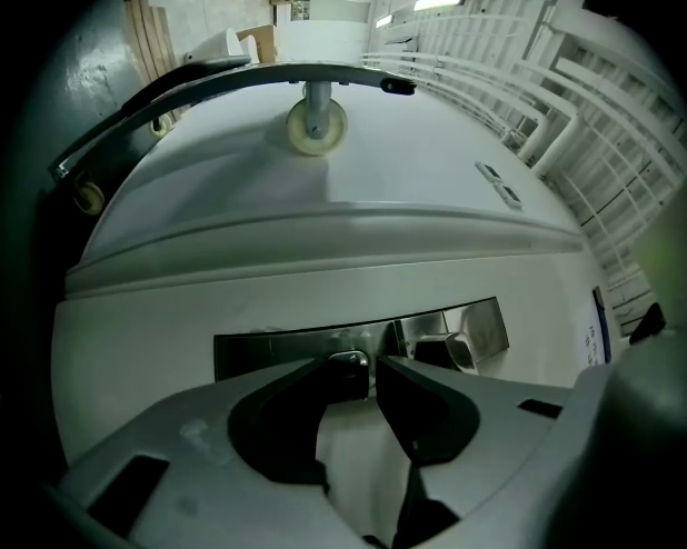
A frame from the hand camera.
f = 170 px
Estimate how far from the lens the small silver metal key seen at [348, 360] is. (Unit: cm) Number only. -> 12.9
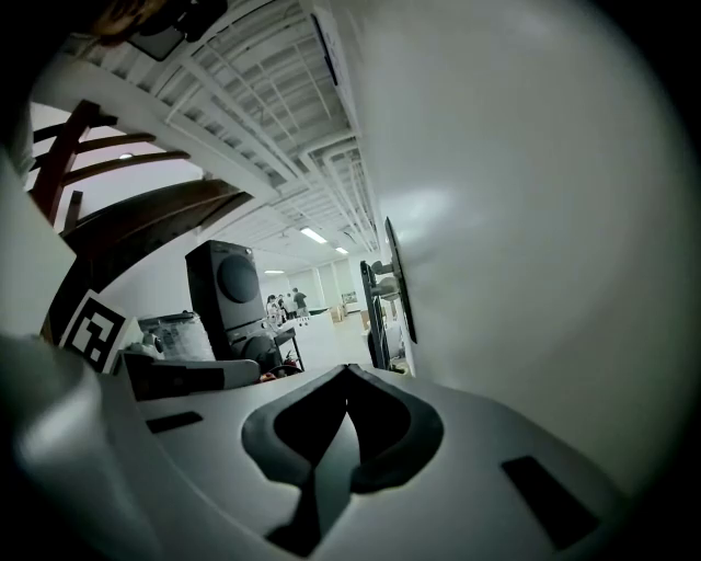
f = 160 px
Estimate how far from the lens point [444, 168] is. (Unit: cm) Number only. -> 8.6
